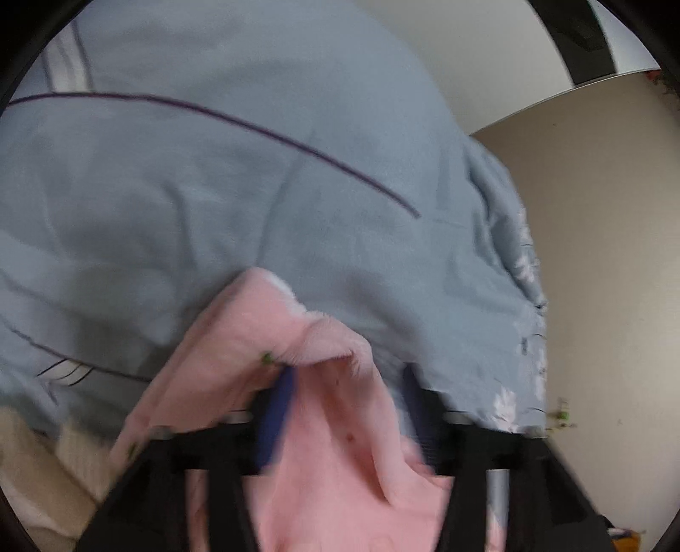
**need distance pixel (137, 243) to the bedspread seen at (254, 204)
Use inches. Leave out the unit.**
2.3

**Check whether the distance from the camera to the bedspread seen at (254, 204) exceeds 2 inches. (yes/no)**
Yes

**camera distance: pixel (138, 368) less than pixel (534, 471)? (yes/no)**
No

**Is it more than 1.6 inches from the camera to pixel (202, 384)? (yes/no)**
Yes

**how far away is pixel (418, 103) from the camera in this shot
Use inches. Leave out the unit.**
4.3

**How far does pixel (281, 259) lie from the point of view of this shot? Use inches. Leave out the unit.**
4.5

**Would you say pixel (197, 279) sits under 8 inches away from the camera? (yes/no)**
Yes

**Need depth of pixel (137, 243) from the camera. Use inches. Leave out the unit.**
3.5

